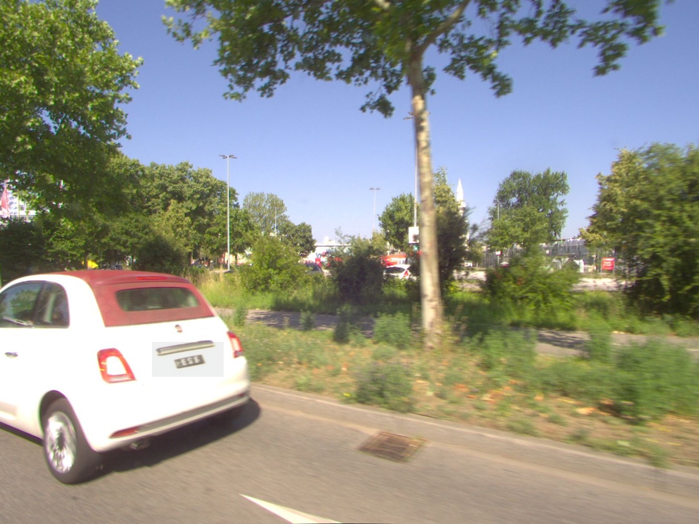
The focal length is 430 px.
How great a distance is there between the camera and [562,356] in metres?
7.15

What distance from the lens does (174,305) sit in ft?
10.6

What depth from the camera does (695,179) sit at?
29.5ft

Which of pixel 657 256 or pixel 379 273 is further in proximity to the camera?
pixel 379 273

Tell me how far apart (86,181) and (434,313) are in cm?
1365

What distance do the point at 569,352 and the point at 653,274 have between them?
380cm

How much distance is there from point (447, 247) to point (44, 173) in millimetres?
12379

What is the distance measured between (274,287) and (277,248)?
1768mm

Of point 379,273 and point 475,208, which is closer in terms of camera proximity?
point 475,208

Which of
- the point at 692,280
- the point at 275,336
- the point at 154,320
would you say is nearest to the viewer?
the point at 154,320

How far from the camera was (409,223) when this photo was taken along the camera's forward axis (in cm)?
3652

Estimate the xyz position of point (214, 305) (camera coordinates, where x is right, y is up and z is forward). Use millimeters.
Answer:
(-1131, -348, 3563)

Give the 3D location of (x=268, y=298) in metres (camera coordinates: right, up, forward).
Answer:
(-3.04, -1.34, 16.06)

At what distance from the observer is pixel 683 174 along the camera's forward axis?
9606 millimetres

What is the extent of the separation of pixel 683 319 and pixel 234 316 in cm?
1061

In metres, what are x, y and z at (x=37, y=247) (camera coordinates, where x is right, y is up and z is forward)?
(-20.99, 0.93, 28.53)

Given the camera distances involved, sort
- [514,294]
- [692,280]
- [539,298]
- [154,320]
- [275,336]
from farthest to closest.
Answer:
1. [514,294]
2. [539,298]
3. [692,280]
4. [275,336]
5. [154,320]

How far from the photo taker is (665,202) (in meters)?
8.94

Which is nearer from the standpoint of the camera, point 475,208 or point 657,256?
point 657,256

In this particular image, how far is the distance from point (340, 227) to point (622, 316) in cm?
898

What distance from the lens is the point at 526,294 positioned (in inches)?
472

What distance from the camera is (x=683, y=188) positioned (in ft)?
32.5

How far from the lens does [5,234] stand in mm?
27595
